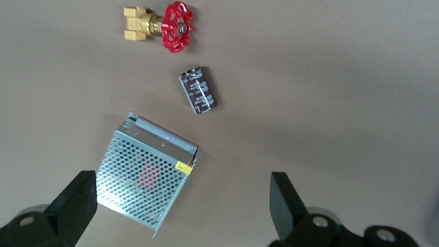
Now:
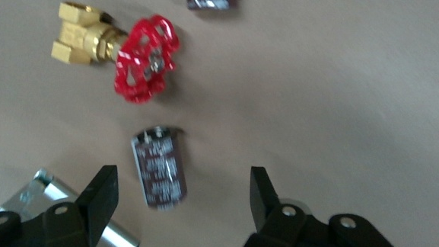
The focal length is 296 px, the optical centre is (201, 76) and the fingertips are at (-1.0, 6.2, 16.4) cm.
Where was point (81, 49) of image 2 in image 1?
[140, 30]
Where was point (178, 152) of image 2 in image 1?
[206, 78]
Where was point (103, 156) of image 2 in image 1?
[164, 95]
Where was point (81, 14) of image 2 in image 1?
[136, 11]
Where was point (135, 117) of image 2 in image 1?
[177, 65]
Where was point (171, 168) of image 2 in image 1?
[204, 88]
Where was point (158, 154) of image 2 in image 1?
[194, 78]
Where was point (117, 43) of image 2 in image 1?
[159, 22]
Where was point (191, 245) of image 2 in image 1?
[229, 139]
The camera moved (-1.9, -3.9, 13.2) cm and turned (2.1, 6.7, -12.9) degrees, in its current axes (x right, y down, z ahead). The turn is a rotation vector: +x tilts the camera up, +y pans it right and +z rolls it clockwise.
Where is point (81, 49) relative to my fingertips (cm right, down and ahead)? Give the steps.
Same point in image 1: (140, 30)
Lens distortion: small
Corrected for the turn = (140, 30) rotated by (-2.1, -6.7, 12.9) degrees = (115, 23)
Disparity in x = 115 - 81 = 34 px
Pixels from centre = 115 - 201 = -86 px
Depth = (focal length * move right - pixels from centre * move ahead) / disparity = (296 * (-1.9) - (-86) * 13.2) / 34 = (-562.4 - (-1135.2)) / 34 = 572.8 / 34 = 16.8 cm
Right of the camera = (x - centre x) * depth / focal length = (81 - 201) * 16.8 / 296 = -6.8 cm
Down from the camera = (y - centre y) * depth / focal length = (49 - 76) * 16.8 / 296 = -1.5 cm
Offset = (right, down, depth) - fingertips = (-6.8, -1.5, 16.8) - (-1.0, 6.2, 16.4) = (-5.8, -7.7, 0.4) cm
Between the fingers? no
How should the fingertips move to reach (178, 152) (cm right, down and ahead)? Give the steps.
Same point in image 1: (206, 78)
Lens distortion: small
Corrected for the turn = (206, 78) rotated by (-2.1, -6.7, 12.9) degrees = (170, 86)
Disparity in y = 86 - 152 = -66 px
Pixels from centre = 86 - 76 = 10 px
Depth = (focal length * move down - pixels from centre * move ahead) / disparity = (296 * (-3.9) - 10 * 13.2) / (-66) = (-1154.4 - 132) / (-66) = -1286.4 / (-66) = 19.5 cm
Right of the camera = (x - centre x) * depth / focal length = (178 - 201) * 19.5 / 296 = -1.5 cm
Down from the camera = (y - centre y) * depth / focal length = (152 - 76) * 19.5 / 296 = 5.0 cm
Offset = (right, down, depth) - fingertips = (-1.5, 5.0, 19.5) - (-1.0, 6.2, 16.4) = (-0.5, -1.2, 3.1) cm
Between the fingers? no
